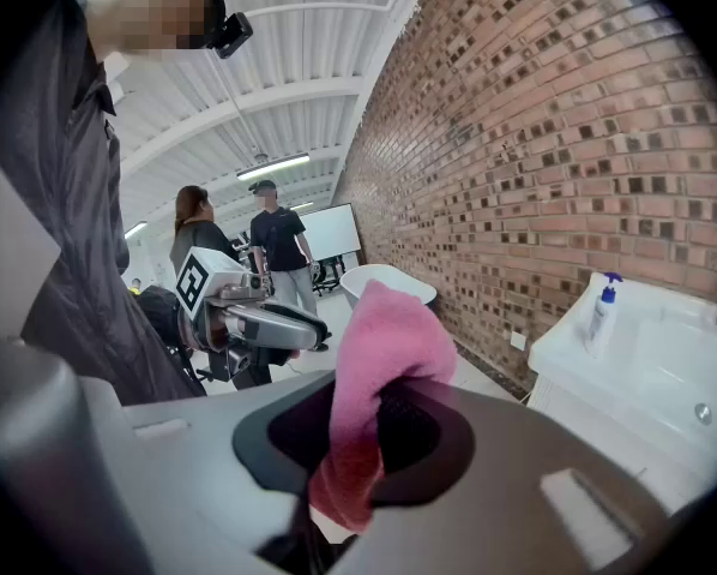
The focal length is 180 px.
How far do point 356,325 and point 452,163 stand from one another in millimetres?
1192

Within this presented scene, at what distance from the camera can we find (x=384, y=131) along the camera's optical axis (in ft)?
4.518

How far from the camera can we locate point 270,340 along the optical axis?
0.527ft

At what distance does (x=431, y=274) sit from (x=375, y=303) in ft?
4.953

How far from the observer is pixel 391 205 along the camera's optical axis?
179.2 cm

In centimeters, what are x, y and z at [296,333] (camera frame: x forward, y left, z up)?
(16.4, 5.8, -4.3)

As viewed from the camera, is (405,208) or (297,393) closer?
(297,393)

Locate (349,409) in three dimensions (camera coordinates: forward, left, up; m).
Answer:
(0.082, 0.004, -0.062)

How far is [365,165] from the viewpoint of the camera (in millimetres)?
2099

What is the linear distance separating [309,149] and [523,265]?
12.513ft

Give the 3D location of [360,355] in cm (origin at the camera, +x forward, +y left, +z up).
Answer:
(8.6, -0.1, -3.4)

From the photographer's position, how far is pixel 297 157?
2452 millimetres

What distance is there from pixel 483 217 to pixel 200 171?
412.2 cm

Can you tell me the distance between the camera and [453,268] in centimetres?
117.5

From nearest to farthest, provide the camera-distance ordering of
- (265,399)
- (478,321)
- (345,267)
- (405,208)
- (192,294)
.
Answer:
(265,399) → (192,294) → (478,321) → (405,208) → (345,267)

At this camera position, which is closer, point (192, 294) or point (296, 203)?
point (192, 294)

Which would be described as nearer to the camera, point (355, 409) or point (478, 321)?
point (355, 409)

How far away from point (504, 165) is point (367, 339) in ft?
3.221

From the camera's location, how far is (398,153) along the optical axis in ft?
4.338

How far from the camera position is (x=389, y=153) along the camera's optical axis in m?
1.464

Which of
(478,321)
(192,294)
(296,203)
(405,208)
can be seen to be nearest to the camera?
(192,294)

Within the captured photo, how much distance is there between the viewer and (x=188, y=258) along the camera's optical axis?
16.8cm

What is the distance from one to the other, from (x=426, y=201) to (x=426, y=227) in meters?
0.207
